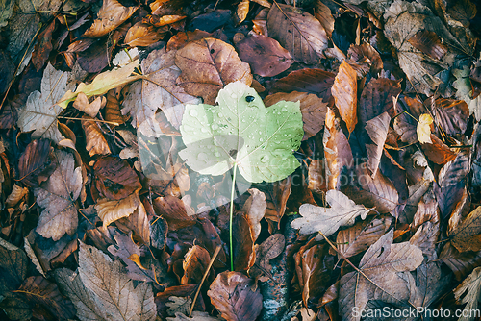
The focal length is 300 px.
Q1. Width of the green leaf near (242, 135) please. (in inches) Roughly is fine. Return JSON.
A1. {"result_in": 4}

Q2. Give the true size of the brown leaf near (60, 198) along its longest axis. (in inches) Roughly is fine. Return JSON.
A2. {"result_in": 3}

Q3. i need the depth for the yellow leaf near (103, 83)
(in inches) Roughly is fine. Return JSON.
A3. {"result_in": 11}

